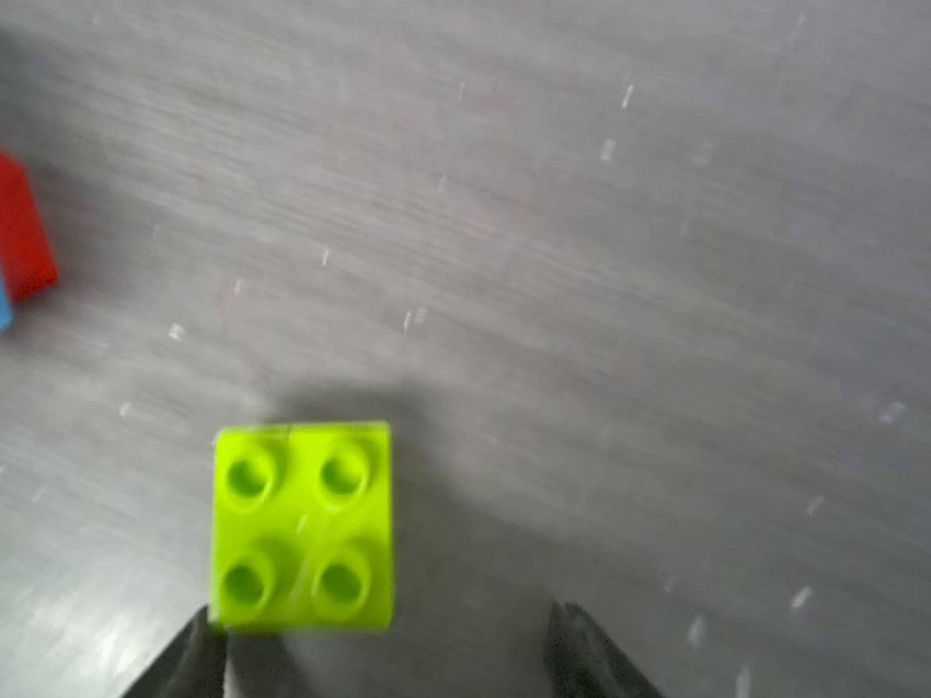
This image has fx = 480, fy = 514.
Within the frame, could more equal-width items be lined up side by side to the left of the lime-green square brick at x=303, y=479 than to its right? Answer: no
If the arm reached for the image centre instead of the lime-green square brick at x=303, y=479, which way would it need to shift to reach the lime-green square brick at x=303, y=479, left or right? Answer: left
